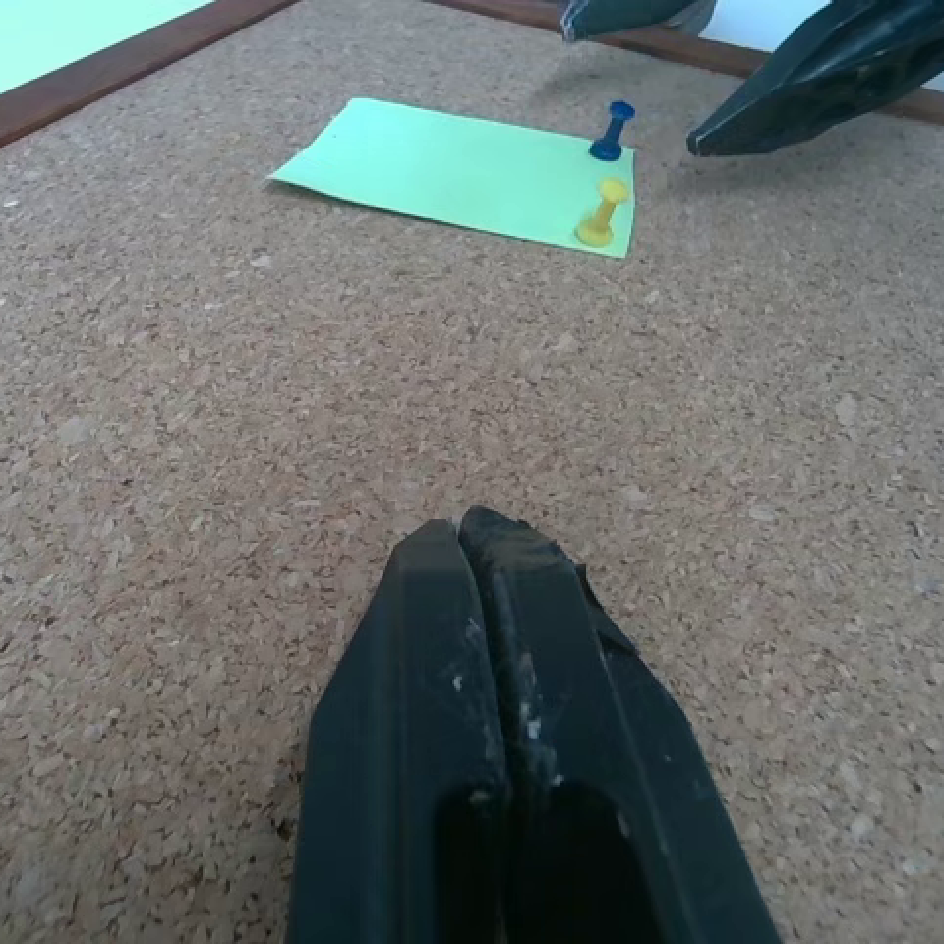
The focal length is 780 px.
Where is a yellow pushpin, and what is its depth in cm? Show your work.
Position in the image: (592, 231)
Edges: (588, 244), (620, 181)
Span in pixels = sqrt((620 - 588)^2 + (244 - 181)^2) = 71 px
Real span ≈ 1.4 cm
Distance from the camera = focal length * real span / span in pixels = 780 * 1.4 / 71 = 15.4 cm
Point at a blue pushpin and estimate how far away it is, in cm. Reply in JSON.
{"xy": [606, 148], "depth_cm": 18.4}
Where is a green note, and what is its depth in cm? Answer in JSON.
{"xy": [514, 181], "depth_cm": 17.6}
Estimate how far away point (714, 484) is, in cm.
11.8
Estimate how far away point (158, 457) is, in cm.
11.6
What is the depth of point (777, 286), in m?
0.15
